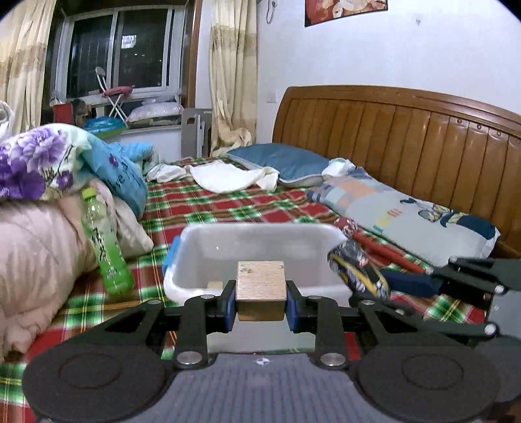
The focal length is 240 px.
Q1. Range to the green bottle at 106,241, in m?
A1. 0.381 m

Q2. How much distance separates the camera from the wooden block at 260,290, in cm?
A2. 12.8 cm

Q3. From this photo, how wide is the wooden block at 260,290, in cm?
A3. 2.7 cm

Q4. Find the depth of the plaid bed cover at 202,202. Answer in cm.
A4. 86.4 cm

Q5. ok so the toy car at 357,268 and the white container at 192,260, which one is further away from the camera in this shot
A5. The white container

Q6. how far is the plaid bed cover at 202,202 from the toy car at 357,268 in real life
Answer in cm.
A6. 76.2 cm

